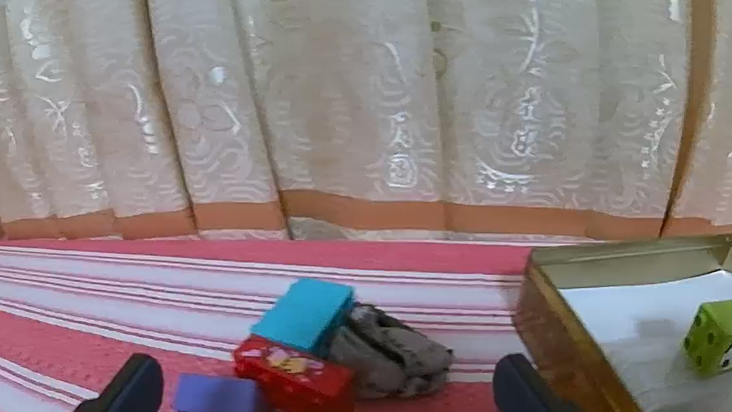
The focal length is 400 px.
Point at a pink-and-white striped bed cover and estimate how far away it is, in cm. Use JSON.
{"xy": [20, 332], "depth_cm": 25.9}
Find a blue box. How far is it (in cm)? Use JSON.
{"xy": [310, 311], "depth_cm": 23.3}
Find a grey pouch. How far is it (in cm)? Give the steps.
Position in the image: (390, 358)
Edge pixels: (367, 398), (408, 326)
Apparent span = √((408 − 367)² + (398 − 326)²) = 83 px
Physical span ≈ 4.5 cm
Distance from the camera = focal length × physical span / apparent span = 400 × 4.5 / 83 = 21.7 cm
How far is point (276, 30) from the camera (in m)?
0.320
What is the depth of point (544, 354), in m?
0.206
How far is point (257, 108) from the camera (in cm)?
35.2
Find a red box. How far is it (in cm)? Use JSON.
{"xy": [306, 388], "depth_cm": 18.1}
